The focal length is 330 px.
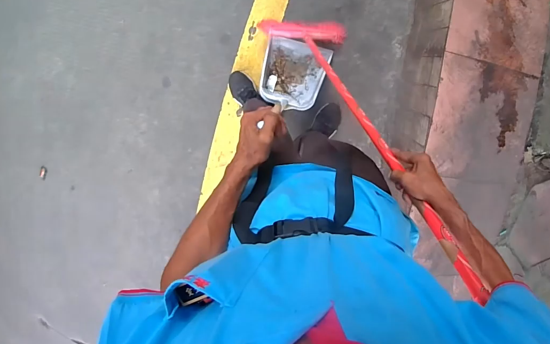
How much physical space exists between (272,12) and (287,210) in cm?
101.3

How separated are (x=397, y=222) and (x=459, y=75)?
0.622m

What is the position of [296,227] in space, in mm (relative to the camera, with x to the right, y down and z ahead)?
(29, 78, 454)

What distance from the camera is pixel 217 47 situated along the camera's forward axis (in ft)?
4.220

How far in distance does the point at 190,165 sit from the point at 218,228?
1042mm

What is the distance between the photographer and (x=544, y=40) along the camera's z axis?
31.20 inches

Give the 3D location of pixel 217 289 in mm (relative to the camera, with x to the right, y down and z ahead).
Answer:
(-53, 104, 275)

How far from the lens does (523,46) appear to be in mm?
801

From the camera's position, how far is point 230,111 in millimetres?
1360

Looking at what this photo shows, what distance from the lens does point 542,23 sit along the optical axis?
762 mm

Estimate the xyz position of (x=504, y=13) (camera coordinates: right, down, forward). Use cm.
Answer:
(73.6, -49.3, 77.3)

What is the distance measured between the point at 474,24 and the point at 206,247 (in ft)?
3.148

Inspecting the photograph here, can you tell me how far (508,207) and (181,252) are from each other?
1118 mm

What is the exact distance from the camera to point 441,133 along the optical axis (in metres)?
0.923

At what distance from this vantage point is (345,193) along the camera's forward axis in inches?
20.79

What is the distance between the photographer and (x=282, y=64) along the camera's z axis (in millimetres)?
1281

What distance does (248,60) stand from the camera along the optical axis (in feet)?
4.303
